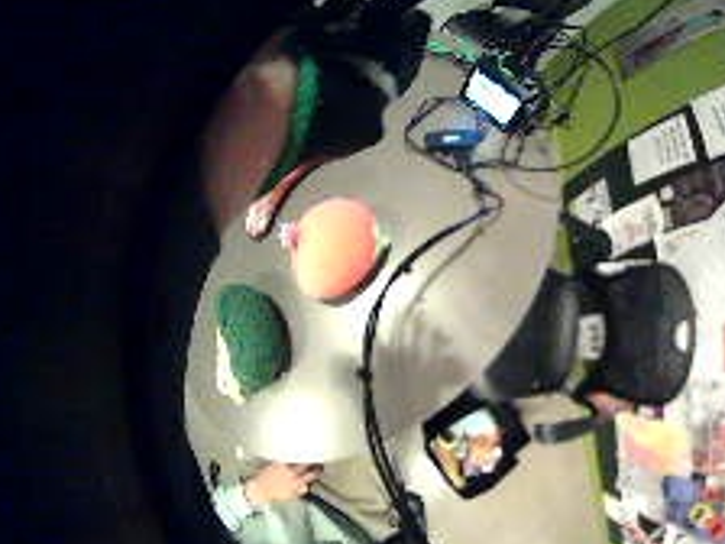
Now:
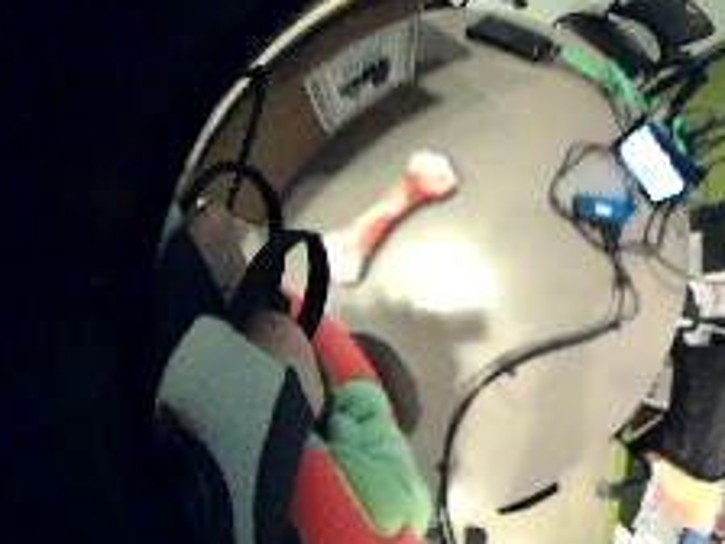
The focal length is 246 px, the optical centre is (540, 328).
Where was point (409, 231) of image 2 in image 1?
[304, 190]
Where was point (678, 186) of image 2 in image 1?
[514, 105]
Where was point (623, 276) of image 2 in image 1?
[480, 186]
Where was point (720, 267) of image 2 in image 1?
[626, 202]
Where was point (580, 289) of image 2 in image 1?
[441, 202]
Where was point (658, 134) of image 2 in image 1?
[487, 71]
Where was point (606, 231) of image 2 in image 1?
[458, 154]
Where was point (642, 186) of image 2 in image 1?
[491, 116]
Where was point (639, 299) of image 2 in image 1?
[500, 200]
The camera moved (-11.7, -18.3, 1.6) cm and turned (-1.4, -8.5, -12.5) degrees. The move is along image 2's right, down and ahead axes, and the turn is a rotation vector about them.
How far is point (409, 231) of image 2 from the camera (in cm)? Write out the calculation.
In image 1: (304, 190)
Lens distortion: too large to triangulate
Estimated depth: about 25.9 cm
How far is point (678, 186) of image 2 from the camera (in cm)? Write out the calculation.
In image 1: (514, 105)
Lens distortion: too large to triangulate
Estimated depth: about 29.6 cm
